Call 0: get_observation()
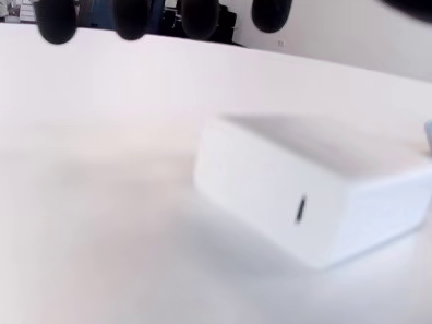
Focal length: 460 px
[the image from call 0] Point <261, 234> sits 13 centimeters from the camera.
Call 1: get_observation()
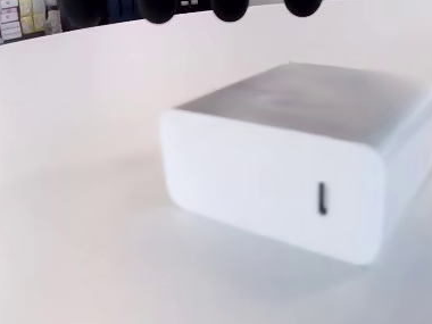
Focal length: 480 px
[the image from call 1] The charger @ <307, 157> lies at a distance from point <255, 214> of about 2 centimeters.
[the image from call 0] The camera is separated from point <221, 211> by 14 centimeters.
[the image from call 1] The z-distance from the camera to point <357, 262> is 10 centimeters.
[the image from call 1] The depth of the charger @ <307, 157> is 10 centimeters.
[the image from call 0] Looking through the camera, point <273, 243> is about 13 centimeters away.
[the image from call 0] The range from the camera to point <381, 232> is 14 centimeters.
